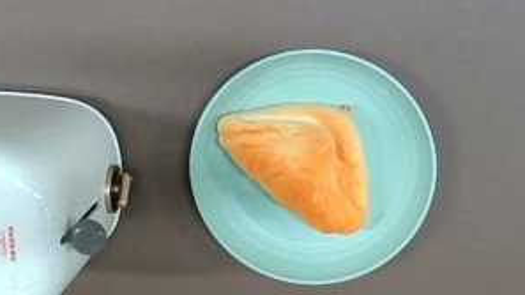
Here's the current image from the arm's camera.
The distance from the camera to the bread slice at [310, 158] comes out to 20.6 inches.
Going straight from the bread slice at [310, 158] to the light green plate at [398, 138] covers 3.2 inches.
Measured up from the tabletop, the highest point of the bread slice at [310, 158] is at 1.9 inches.
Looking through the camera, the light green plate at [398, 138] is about 21.8 inches away.
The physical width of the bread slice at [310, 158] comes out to 3.8 inches.
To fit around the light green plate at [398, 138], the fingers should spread 7.9 inches.
